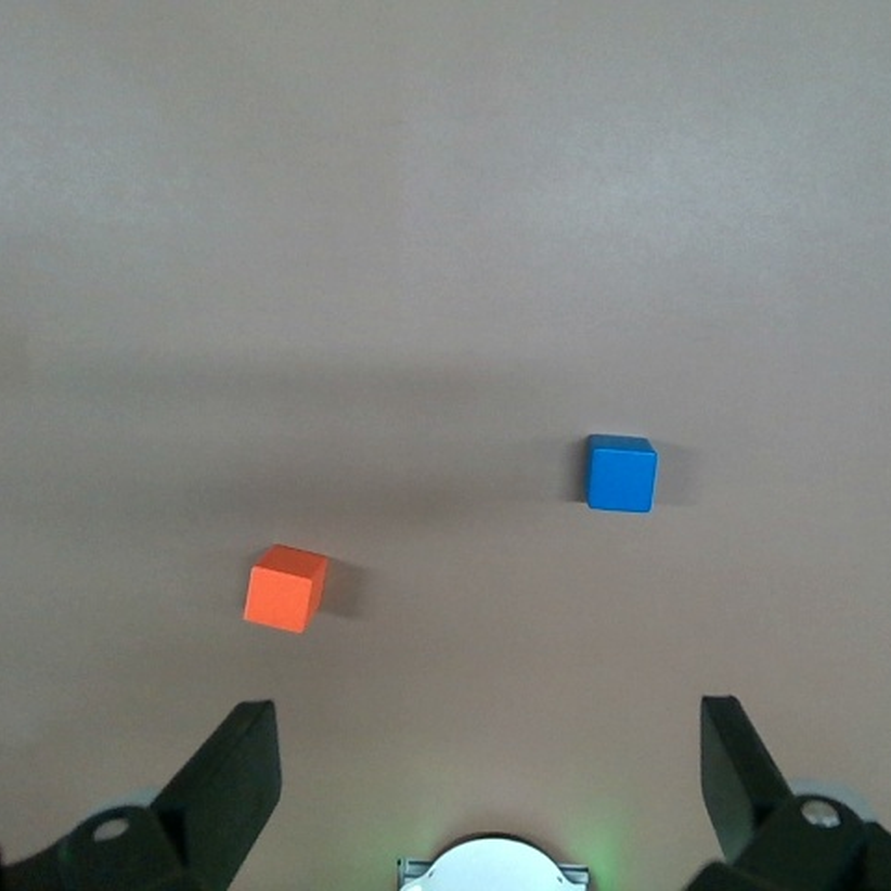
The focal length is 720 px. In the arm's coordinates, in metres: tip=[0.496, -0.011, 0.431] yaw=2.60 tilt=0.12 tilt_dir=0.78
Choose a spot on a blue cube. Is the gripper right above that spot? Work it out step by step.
Blue cube: pixel (622, 472)
Going straight down, the gripper lands at: (534, 398)
Gap right in the picture ≈ 0.068 m
Gap up in the picture ≈ -0.050 m
Picture right, in the arm's axes = (cos(yaw), sin(yaw)) = (cos(2.60), sin(2.60)) = (-0.857, 0.516)
Picture up, in the arm's axes = (-sin(yaw), cos(yaw)) = (-0.516, -0.857)
Move = gap right * picture right + gap up * picture up = 0.068 * (-0.857, 0.516) + (-0.050) * (-0.516, -0.857) = (-0.032, 0.078) m
Goal = tip + move = (0.496, -0.011) + (-0.032, 0.078) = (0.464, 0.067) m
Distance to move = sqrt((-0.032)^2 + 0.078^2) = 0.084 m
Lined up (within 0.02 m)? 0.084 >= 0.02, so no
